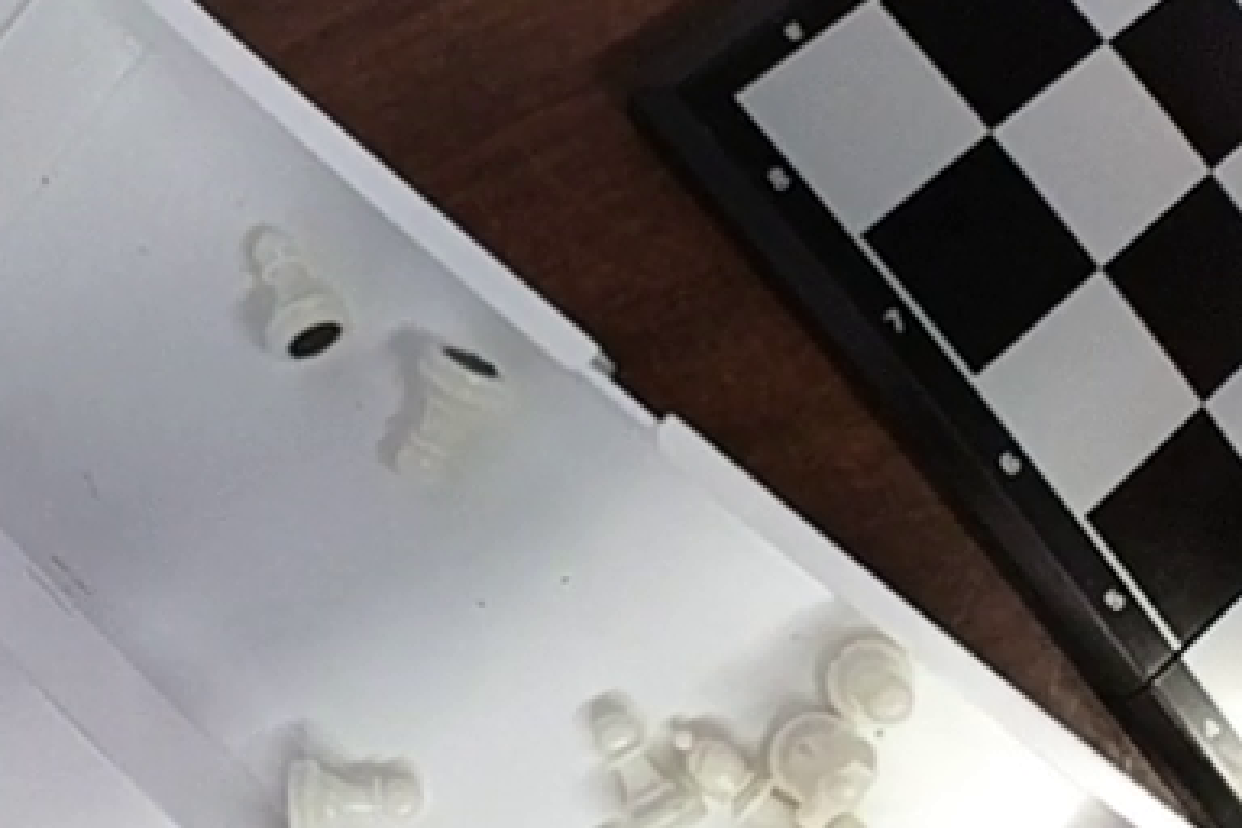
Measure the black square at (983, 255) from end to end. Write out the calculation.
Actual size ≈ 3.1 cm
Edges: (927, 186), (1037, 321)
Apparent size = √((1037 − 927)² + (321 − 186)²) = 174 px
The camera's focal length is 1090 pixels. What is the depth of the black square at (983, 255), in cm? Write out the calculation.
Distance from the camera = focal length × actual size / apparent size = 1090 × 3.1 / 174 = 19.4 cm
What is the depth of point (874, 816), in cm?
19.4
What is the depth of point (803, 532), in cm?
15.7
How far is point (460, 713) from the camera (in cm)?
18.8
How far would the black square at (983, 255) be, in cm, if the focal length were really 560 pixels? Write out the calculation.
Distance from the camera = focal length × actual size / apparent size = 560 × 3.1 / 174 = 10.0 cm
